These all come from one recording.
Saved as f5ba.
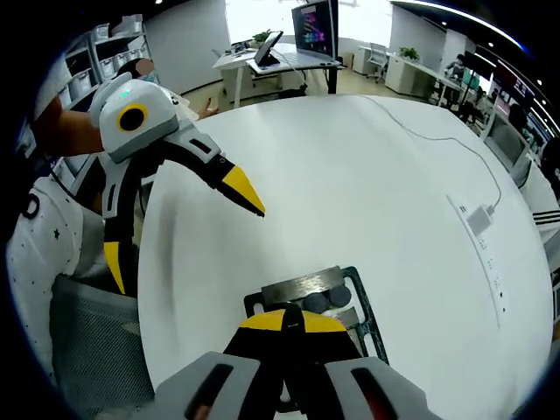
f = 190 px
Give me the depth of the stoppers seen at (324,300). around 13.8 cm
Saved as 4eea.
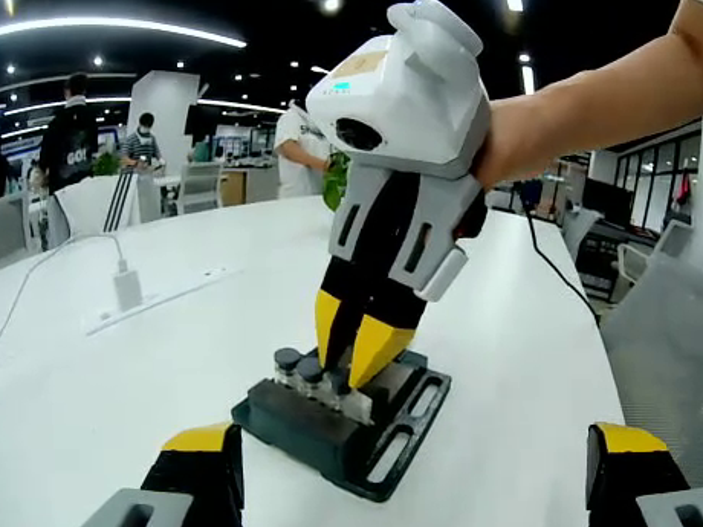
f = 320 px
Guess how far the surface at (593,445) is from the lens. around 7.3 cm
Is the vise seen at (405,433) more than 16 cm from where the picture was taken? yes
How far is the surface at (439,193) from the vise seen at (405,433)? around 18.1 cm
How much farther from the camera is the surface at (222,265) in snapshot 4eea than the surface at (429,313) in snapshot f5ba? 41.5 cm
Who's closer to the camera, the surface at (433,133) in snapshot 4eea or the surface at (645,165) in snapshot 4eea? the surface at (433,133) in snapshot 4eea
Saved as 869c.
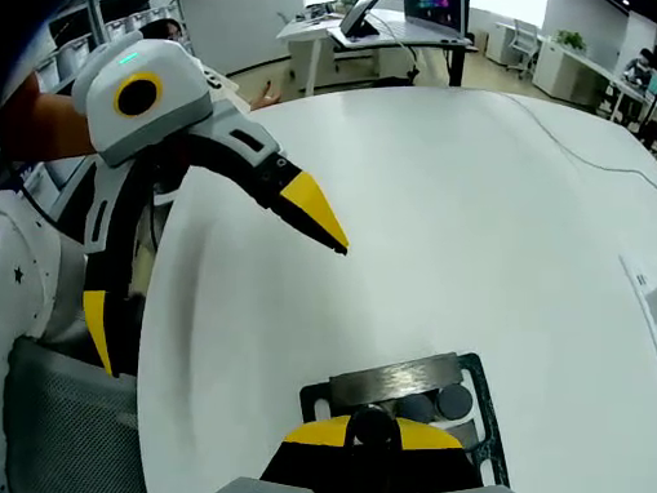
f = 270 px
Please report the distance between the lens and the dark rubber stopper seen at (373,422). around 10.5 cm
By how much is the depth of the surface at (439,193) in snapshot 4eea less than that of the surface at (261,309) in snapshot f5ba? 3.5 cm
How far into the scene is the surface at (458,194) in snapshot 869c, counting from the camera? around 27.7 cm
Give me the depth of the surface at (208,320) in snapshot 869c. around 23.3 cm
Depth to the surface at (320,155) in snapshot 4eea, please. around 164.0 cm
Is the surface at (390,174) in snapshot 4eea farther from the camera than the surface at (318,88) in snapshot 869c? no
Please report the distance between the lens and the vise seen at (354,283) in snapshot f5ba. around 20.0 cm
